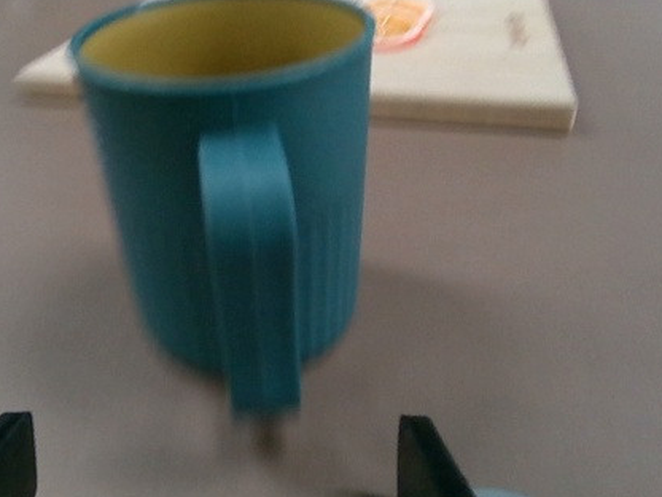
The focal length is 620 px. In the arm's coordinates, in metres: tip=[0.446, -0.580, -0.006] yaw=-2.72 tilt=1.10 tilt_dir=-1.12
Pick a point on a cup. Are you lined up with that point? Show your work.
Cup: pixel (228, 180)
Spot straight below the gripper: (217, 458)
Gap right in the picture ≈ 0.010 m
Gap up in the picture ≈ 0.005 m
Picture right, in the arm's axes = (cos(yaw), sin(yaw)) = (cos(-2.72), sin(-2.72)) = (-0.912, -0.409)
Picture up, in the arm's axes = (-sin(yaw), cos(yaw)) = (0.409, -0.912)
Move = gap right × picture right + gap up × picture up = 0.010 × (-0.912, -0.409) + 0.005 × (0.409, -0.912) = (-0.007, -0.009) m
Target = tip + move = (0.446, -0.580) + (-0.007, -0.009) = (0.439, -0.589) m
Length of the move = √((-0.007)² + (-0.009)²) = 0.011 m
Lined up (within 0.02 m)? 0.011 < 0.02, so yes
